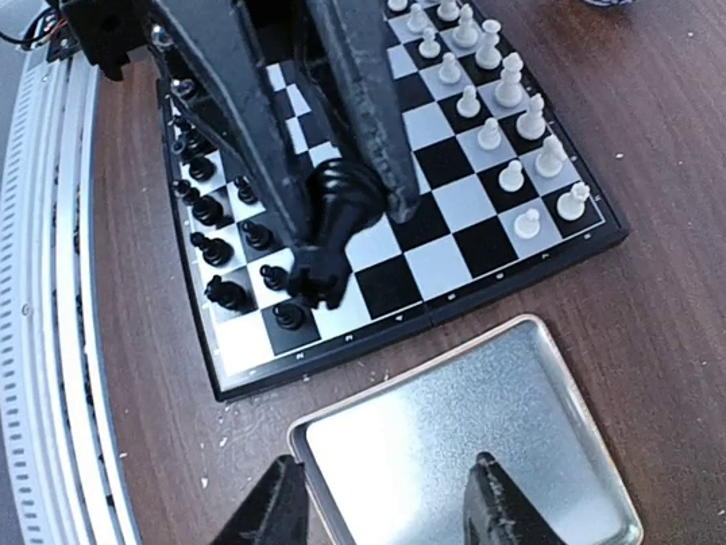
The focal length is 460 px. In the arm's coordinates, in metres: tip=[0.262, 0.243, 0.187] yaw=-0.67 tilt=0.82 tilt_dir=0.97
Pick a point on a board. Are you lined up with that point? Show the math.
Board: at (425, 270)
Where the gripper would land if it went straight down: (408, 437)
Offset right in the picture ≈ 0.014 m
Offset up in the picture ≈ 0.098 m
Picture right, in the arm's axes = (cos(yaw), sin(yaw)) = (cos(-0.67), sin(-0.67)) = (0.784, -0.621)
Picture up, in the arm's axes = (-sin(yaw), cos(yaw)) = (0.621, 0.784)
Move = offset right * picture right + offset up * picture up = 0.014 * (0.784, -0.621) + 0.098 * (0.621, 0.784) = (0.072, 0.068) m
New position = tip + move = (0.262, 0.243) + (0.072, 0.068) = (0.334, 0.311) m
Length of the move = sqrt(0.072^2 + 0.068^2) = 0.099 m
Lined up (within 0.02 m)? 0.099 >= 0.02, so no
